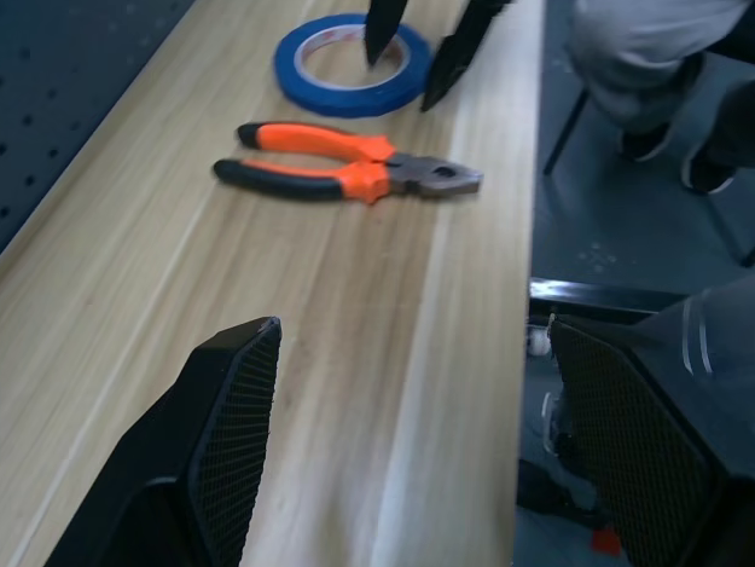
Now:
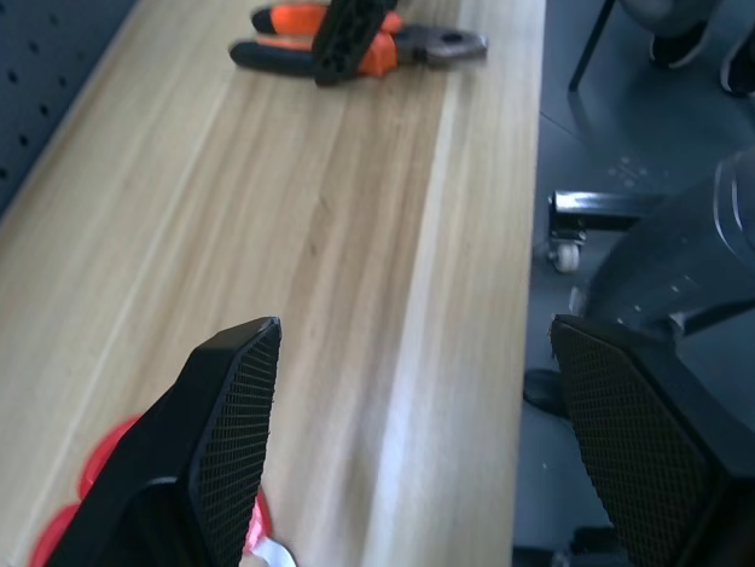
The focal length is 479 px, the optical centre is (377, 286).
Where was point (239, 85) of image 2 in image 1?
[220, 201]
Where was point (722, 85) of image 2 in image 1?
[684, 182]
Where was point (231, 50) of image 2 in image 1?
[216, 161]
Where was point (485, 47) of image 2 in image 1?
[477, 182]
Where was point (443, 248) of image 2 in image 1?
[429, 404]
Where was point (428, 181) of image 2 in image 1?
[415, 325]
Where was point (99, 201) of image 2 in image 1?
[55, 319]
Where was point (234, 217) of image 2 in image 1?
hidden
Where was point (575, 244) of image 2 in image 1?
[547, 328]
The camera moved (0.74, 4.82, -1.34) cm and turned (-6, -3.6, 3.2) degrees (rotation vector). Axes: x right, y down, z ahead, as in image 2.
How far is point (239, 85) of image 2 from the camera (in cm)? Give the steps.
Match in image 1: (220, 201)
Lens distortion: small
With the camera's turn undone = (220, 201) rotated by (6, 3.6, -3.2) degrees = (244, 158)
Disparity in y = 158 - 85 = 73 px
Pixels from centre = 158 - 286 = -128 px
Depth = (focal length * move down - pixels from centre * move ahead) / disparity = (479 * 4.82 - (-128) * (-1.34)) / 73 = (2308.78 - 171.52) / 73 = 2137.26 / 73 = 29.3 cm
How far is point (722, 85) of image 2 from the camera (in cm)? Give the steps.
Match in image 1: (684, 182)
Lens distortion: too large to triangulate
Depth by eye ~ 104.2 cm
